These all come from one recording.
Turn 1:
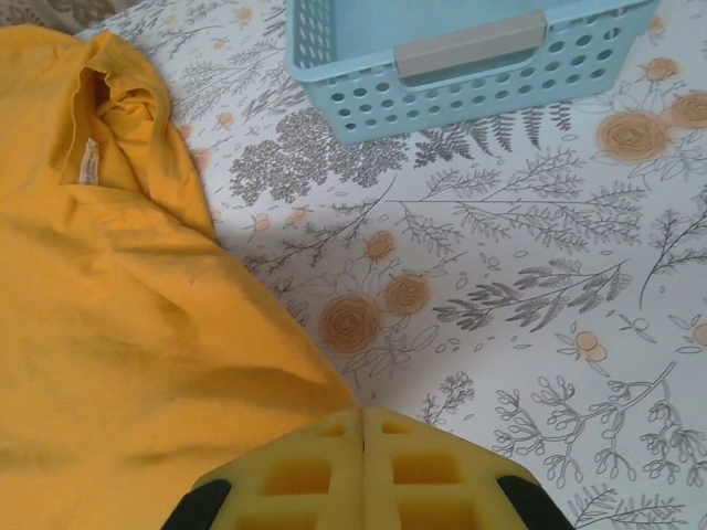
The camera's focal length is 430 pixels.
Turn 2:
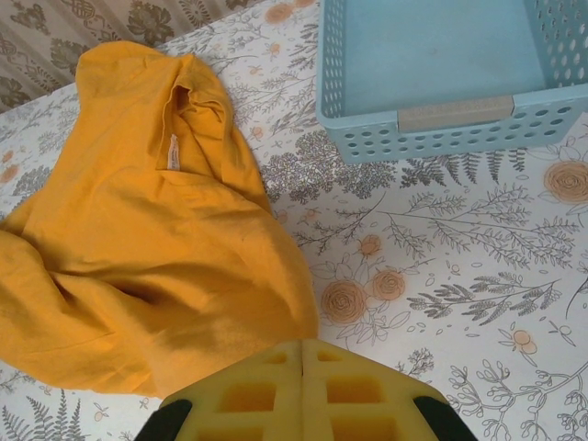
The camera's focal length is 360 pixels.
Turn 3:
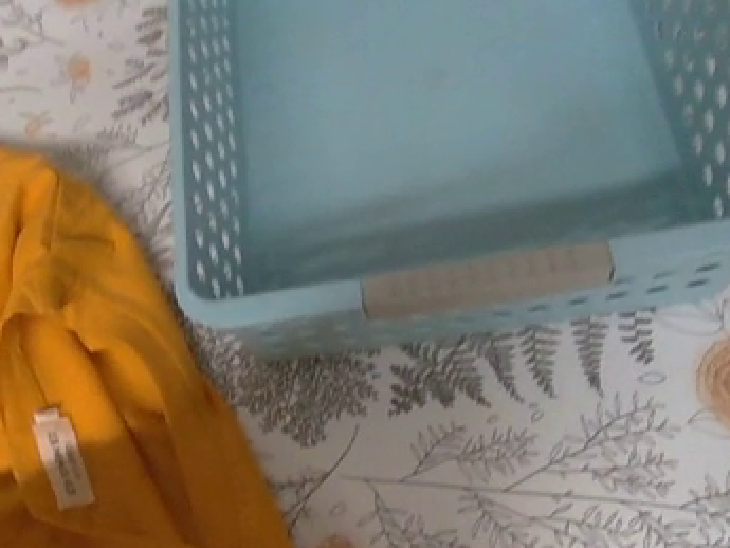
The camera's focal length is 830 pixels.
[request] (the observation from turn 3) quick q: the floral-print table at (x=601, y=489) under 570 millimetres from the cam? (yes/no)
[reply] yes
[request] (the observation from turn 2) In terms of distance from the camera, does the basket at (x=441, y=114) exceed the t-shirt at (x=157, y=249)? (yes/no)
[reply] no
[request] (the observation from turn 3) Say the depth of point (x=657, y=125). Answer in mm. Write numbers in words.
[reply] three hundred seventy-seven millimetres
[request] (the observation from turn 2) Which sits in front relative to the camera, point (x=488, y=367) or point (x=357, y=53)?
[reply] point (x=488, y=367)
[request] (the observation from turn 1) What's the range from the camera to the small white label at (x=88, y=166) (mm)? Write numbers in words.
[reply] three hundred fifty-six millimetres
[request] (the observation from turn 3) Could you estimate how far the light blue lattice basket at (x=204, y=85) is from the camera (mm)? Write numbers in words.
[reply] three hundred fifty-three millimetres
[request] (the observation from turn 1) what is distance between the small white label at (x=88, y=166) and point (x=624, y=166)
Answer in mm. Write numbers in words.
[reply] four hundred one millimetres
